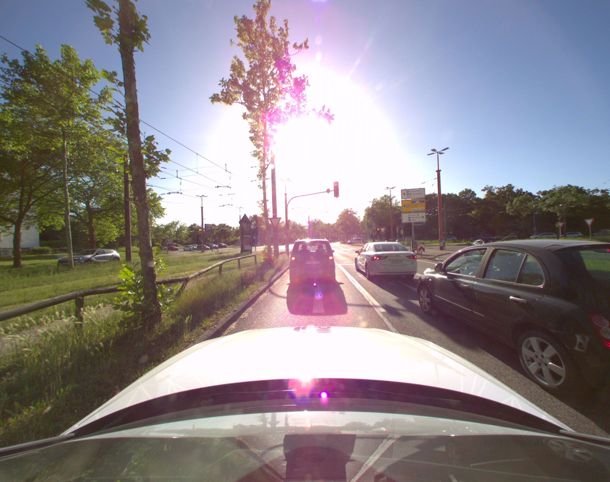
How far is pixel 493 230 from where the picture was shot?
61066 millimetres

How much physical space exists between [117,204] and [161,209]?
4.53 meters

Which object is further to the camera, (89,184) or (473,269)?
(89,184)

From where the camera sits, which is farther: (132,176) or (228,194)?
(228,194)

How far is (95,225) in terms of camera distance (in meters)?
29.6

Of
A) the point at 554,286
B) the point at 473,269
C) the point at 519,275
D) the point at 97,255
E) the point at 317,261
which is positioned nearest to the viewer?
the point at 554,286

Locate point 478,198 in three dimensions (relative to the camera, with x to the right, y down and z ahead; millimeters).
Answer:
(48257, -11502, 64978)

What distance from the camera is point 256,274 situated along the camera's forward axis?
8.95 m

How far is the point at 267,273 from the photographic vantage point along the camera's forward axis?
31.1 ft

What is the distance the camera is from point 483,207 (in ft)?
210

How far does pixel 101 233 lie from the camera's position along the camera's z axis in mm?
32423

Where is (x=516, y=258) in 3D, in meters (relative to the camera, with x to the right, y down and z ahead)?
(2.82, 0.26, 3.11)

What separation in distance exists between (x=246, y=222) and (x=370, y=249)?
23816 mm

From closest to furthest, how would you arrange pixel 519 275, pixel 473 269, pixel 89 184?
pixel 519 275 < pixel 473 269 < pixel 89 184

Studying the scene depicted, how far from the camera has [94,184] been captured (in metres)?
27.2

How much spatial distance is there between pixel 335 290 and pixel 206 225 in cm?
5364

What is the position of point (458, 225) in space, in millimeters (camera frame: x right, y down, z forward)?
(39427, -3753, 60143)

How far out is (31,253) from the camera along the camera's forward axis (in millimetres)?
34743

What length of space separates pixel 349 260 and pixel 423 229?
5759 centimetres

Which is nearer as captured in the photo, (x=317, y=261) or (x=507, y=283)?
(x=507, y=283)

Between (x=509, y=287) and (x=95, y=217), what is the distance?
133ft

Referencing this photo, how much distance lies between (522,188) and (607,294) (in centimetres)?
7611

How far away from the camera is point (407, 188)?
877 inches
